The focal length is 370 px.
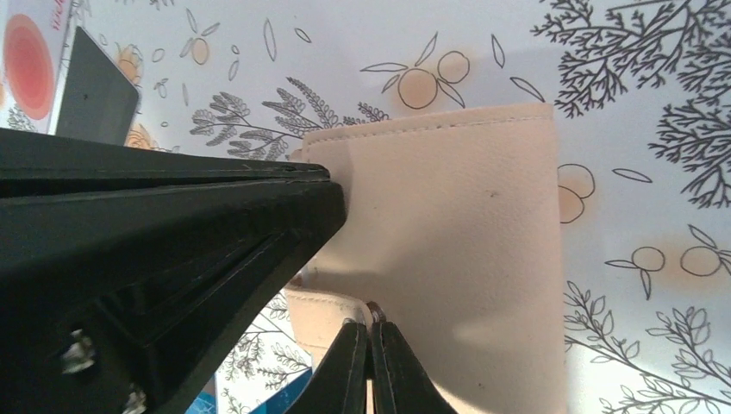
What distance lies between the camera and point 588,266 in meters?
0.090

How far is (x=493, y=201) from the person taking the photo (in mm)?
82

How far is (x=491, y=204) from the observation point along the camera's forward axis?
8.2 cm

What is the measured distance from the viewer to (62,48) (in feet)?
0.597

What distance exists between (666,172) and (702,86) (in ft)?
0.058

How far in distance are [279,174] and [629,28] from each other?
84 millimetres

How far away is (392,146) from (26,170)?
73mm

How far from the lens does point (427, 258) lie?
0.295 ft

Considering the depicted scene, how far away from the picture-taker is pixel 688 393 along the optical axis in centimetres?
8.5

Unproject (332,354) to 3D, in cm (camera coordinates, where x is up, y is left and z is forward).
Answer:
(-2.9, 0.7, 7.4)

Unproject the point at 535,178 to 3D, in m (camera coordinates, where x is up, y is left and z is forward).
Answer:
(0.007, -0.038, 0.082)

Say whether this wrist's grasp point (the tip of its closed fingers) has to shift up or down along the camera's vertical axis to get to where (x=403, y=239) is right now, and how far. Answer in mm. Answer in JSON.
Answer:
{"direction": "up", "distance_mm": 27}

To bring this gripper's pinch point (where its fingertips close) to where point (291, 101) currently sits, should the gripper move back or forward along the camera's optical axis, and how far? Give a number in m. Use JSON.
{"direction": "forward", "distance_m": 0.028}

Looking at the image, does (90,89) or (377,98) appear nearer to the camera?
(377,98)

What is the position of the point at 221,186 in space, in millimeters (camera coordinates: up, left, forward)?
(5, 31, 79)

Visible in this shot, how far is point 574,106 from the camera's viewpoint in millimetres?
85

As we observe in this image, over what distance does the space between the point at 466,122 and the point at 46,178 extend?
0.274ft

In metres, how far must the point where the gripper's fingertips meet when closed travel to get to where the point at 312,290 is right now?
0.023

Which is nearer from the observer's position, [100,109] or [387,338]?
[387,338]

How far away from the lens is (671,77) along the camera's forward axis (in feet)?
0.250

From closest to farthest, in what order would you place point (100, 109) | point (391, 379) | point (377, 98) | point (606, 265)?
point (391, 379) → point (606, 265) → point (377, 98) → point (100, 109)

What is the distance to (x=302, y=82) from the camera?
0.392 ft

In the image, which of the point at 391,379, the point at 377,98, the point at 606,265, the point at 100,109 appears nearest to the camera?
the point at 391,379

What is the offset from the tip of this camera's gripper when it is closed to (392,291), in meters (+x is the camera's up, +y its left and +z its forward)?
(0.013, -0.005, 0.001)

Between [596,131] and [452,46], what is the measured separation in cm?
4.1

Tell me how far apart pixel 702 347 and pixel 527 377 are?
38 mm

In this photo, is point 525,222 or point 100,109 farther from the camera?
point 100,109
